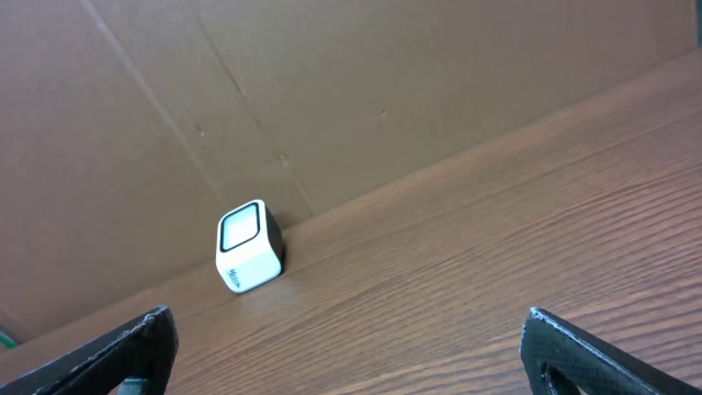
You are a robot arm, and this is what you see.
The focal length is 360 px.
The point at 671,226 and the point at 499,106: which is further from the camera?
The point at 499,106.

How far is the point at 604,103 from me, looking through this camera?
53.7 centimeters.

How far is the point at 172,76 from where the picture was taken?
58.5 centimeters.

